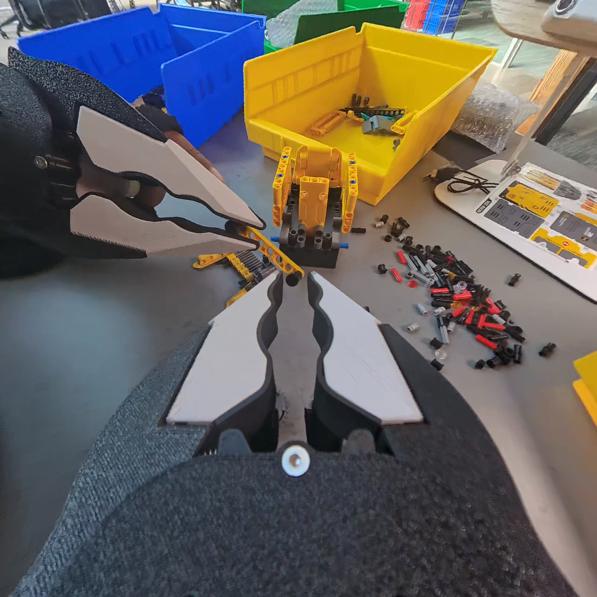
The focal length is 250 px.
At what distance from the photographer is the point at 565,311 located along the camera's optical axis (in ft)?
0.768

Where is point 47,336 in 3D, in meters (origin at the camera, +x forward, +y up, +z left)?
(0.205, -0.031, 0.206)

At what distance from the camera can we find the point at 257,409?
0.228 ft

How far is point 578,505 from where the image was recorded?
0.155 meters

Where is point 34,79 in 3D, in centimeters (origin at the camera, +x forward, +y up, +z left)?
(11.8, 10.3, 12.4)

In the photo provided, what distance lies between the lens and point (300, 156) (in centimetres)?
25.4

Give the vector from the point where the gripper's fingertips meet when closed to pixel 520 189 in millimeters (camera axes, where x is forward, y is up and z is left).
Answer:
(161, 122, -278)

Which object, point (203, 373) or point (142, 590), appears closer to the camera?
point (142, 590)

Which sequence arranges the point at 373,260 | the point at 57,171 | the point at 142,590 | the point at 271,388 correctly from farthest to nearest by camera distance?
the point at 373,260 → the point at 57,171 → the point at 271,388 → the point at 142,590

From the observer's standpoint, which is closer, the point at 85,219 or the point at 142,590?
the point at 142,590

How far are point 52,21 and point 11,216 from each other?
10.679 feet

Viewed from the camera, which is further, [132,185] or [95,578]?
[132,185]

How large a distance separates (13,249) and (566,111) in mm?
2235

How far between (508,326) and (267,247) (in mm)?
219

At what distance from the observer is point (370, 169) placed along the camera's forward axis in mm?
265

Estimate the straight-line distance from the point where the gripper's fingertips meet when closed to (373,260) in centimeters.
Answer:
13.8

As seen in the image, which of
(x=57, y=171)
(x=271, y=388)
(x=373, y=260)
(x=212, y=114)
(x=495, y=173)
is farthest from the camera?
(x=212, y=114)

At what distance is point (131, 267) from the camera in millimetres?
249

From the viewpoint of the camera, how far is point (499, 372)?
200 mm

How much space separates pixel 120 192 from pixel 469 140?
0.511m

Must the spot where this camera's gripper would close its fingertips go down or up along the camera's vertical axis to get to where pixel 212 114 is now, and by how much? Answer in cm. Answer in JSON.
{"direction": "up", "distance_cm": 26.4}

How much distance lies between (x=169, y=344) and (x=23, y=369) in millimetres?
105

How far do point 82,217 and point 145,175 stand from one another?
43 millimetres

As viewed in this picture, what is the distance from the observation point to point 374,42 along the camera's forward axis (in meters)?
0.414

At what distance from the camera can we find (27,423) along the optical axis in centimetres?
17.0

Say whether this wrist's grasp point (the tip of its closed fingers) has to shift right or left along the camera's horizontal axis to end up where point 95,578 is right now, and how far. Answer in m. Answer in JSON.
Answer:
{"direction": "left", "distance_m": 0.031}

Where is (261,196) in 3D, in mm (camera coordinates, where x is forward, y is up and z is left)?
(318, 129, 48)
